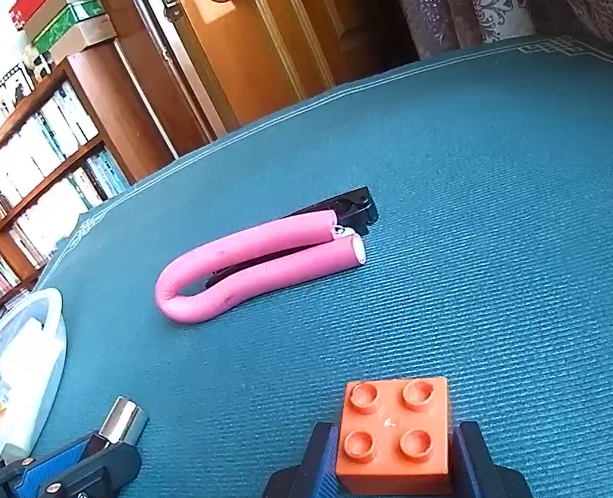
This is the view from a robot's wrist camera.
Give the pixel coordinates of an orange brick. 396,436
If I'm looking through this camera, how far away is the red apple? no red apple in this image
Which is the more faraway one, the surface at 530,117 or the surface at 361,277? the surface at 530,117
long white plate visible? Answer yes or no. no
